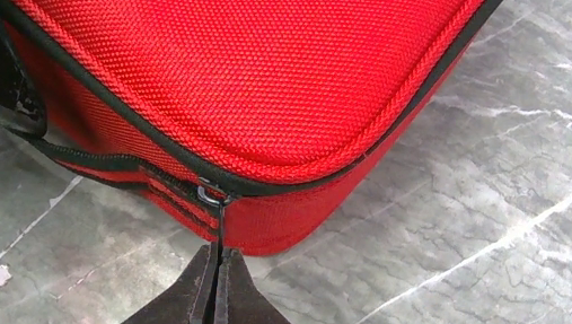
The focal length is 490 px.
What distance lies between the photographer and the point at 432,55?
0.15 metres

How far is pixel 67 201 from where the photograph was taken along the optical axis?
8.78 inches

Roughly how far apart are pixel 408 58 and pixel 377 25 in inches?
0.51

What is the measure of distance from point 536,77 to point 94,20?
0.25 m

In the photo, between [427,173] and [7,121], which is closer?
[7,121]

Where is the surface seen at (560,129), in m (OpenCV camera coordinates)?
(0.147, -0.017, 0.280)

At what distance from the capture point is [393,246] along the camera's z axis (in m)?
0.24

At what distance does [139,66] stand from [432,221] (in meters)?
0.17

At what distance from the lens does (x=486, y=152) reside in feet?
0.88

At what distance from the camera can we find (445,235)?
243mm

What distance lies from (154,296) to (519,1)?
0.27m

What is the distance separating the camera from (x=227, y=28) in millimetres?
134

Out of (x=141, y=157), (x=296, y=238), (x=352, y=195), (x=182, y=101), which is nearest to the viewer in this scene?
(x=182, y=101)

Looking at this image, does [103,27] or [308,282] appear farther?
[308,282]

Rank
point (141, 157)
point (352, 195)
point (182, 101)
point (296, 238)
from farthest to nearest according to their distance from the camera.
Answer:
point (352, 195)
point (296, 238)
point (141, 157)
point (182, 101)

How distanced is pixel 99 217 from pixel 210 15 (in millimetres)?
128

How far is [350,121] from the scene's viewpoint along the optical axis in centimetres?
13.5

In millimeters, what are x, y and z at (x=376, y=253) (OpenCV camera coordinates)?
(42, 43, 234)

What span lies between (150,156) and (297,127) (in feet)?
0.16

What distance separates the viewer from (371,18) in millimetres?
144

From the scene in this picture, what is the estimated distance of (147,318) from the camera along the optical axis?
8.6 cm

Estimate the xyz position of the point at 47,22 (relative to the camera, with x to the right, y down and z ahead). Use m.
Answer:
(-0.068, -0.040, 0.137)

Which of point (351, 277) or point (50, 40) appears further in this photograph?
point (351, 277)
